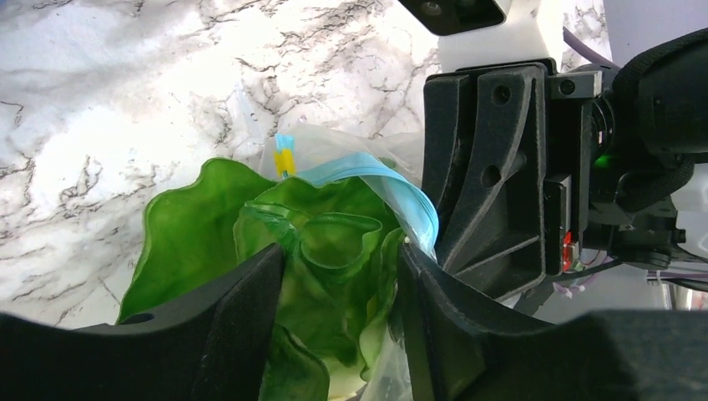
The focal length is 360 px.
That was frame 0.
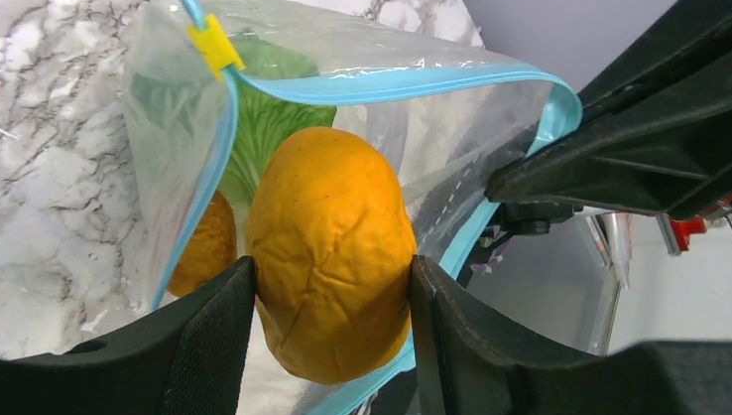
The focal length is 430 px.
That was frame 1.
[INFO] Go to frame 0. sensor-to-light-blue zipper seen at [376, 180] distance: 14.5 centimeters.
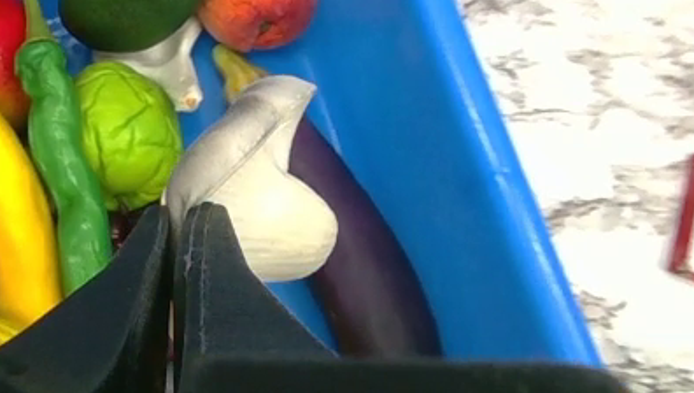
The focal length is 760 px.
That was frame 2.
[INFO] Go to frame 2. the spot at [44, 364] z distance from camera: 7.2 centimeters.
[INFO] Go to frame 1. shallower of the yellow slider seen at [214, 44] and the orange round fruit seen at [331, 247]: The yellow slider.
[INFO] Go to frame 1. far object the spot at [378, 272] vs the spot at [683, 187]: The spot at [683, 187].
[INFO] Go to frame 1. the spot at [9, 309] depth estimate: 24.3 centimeters.
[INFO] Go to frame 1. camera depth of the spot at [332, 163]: 13.5 centimeters.
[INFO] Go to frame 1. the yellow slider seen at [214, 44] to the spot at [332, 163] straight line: 5.0 centimeters.
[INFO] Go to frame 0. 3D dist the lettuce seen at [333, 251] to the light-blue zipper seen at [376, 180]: 3.5 centimeters.
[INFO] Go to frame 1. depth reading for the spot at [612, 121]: 14.4 centimeters.
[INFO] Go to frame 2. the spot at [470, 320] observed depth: 34.6 centimeters.
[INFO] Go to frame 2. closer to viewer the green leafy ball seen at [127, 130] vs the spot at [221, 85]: The green leafy ball seen at [127, 130].
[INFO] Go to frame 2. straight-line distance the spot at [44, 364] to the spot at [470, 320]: 28.8 centimeters.
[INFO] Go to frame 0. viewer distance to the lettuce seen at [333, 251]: 15.1 centimeters.
